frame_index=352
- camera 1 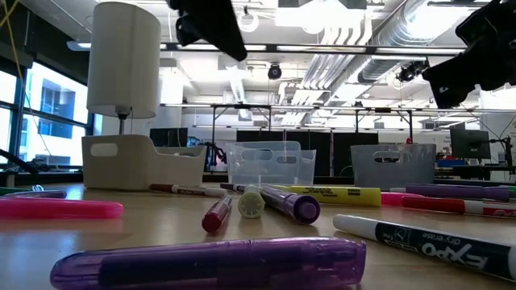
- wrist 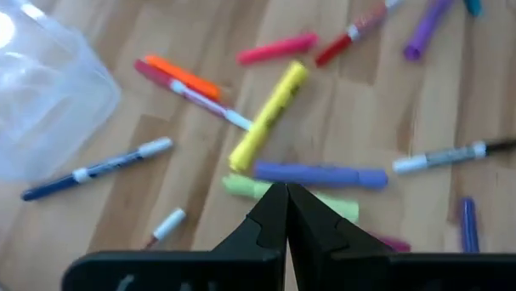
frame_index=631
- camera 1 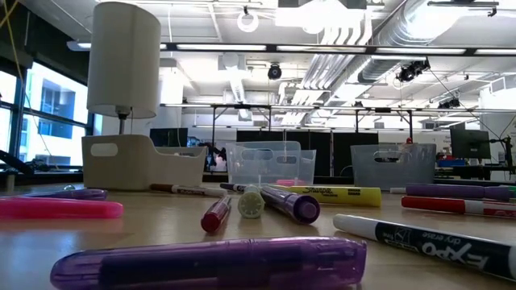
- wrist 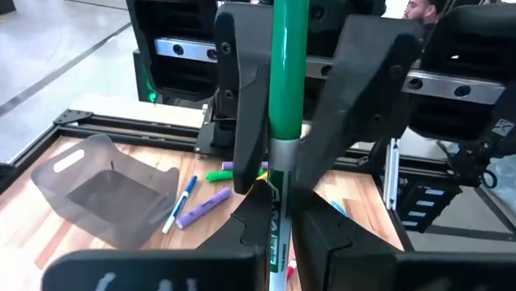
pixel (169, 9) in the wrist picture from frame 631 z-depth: 14.7 cm
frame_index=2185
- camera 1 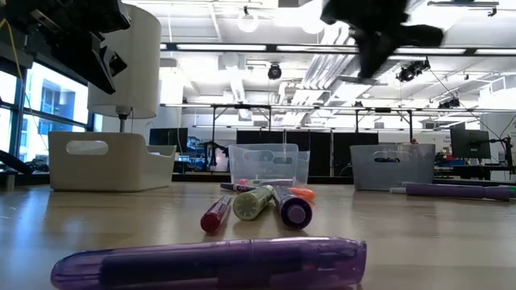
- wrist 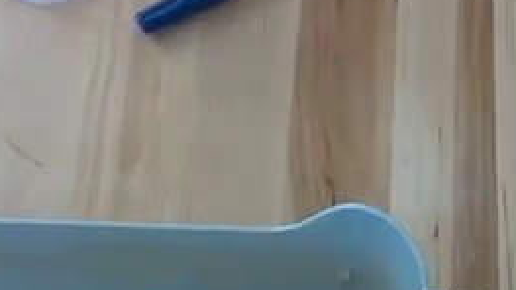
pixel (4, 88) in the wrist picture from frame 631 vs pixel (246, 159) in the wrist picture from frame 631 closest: pixel (246, 159) in the wrist picture from frame 631
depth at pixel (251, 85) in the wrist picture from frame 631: 10.5 cm
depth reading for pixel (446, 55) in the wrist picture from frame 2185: 27.7 cm
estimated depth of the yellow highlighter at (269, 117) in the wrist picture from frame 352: 25.8 cm
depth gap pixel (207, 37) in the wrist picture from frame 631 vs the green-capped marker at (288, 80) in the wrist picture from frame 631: 6.7 cm
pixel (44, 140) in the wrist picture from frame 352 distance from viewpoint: 26.7 cm
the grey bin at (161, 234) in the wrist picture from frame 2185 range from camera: 21.7 cm
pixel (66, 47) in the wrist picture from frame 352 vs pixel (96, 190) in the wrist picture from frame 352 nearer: pixel (96, 190) in the wrist picture from frame 352
